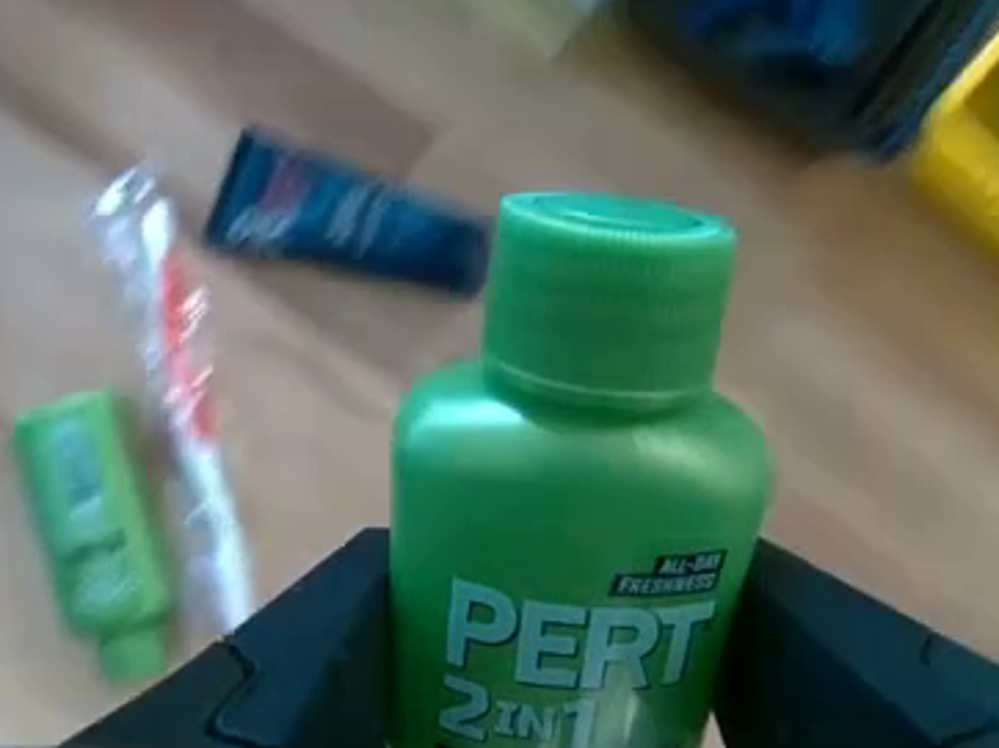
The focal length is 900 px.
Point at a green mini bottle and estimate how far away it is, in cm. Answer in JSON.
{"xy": [569, 594], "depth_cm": 7.8}
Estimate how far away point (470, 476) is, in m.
0.078
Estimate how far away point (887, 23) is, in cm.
30.3
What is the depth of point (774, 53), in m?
0.300
